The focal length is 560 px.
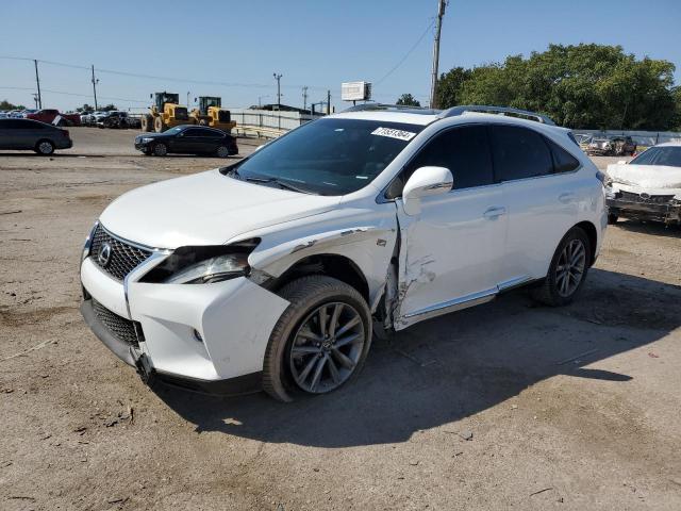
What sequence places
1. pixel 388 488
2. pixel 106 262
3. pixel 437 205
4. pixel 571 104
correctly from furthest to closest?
pixel 571 104
pixel 437 205
pixel 106 262
pixel 388 488

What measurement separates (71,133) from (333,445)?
4238cm

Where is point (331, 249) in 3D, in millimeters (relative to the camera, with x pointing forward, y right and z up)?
(3350, -54, 35)

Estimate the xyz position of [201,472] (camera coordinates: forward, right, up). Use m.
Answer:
(2.82, -0.70, -1.09)

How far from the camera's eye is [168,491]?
2.68 metres

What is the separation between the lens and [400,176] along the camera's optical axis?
12.5 feet

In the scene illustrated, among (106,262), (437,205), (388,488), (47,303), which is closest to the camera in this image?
(388,488)

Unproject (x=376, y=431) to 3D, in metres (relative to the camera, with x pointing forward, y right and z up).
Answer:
(3.24, 0.21, -1.02)

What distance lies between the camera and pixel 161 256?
2994 millimetres

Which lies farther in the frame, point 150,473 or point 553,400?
point 553,400

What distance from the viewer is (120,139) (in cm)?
3503

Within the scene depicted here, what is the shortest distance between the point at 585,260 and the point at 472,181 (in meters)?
2.12

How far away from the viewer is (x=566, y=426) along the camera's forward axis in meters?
3.42

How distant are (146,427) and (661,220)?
9.10 metres

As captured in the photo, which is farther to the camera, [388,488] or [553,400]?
[553,400]

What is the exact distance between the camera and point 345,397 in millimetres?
3576

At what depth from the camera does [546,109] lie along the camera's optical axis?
2215 inches

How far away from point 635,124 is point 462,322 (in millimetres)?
67883

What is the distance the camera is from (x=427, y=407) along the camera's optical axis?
3.54m

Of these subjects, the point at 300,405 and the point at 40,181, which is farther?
the point at 40,181

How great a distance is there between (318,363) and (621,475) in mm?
1777

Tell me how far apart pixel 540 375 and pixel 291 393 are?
1.88 m

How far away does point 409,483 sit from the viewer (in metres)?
2.81
